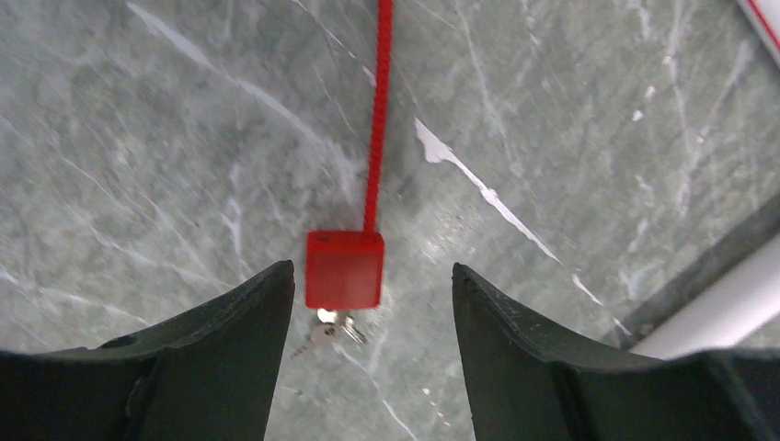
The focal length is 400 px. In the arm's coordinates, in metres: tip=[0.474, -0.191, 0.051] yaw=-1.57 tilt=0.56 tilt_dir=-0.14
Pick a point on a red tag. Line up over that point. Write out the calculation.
Red tag: pixel (345, 253)
Spot straight below the gripper: (370, 251)
Offset right in the image ~ -0.010 m
Offset up in the image ~ -0.001 m
Image right, in the arm's axes = (cos(yaw), sin(yaw)) = (cos(-1.57), sin(-1.57)) = (0.001, -1.000)
Image up, in the arm's axes = (-sin(yaw), cos(yaw)) = (1.000, 0.001)
Move = offset right * image right + offset up * image up = -0.010 * (0.001, -1.000) + (-0.001) * (1.000, 0.001) = (-0.001, 0.010) m
Target = tip + move = (0.474, -0.191) + (-0.001, 0.010) = (0.473, -0.181) m
Distance to move = sqrt((-0.001)**2 + 0.010**2) = 0.010 m
Already lined up (within 0.02 m)? 0.010 < 0.02, so yes
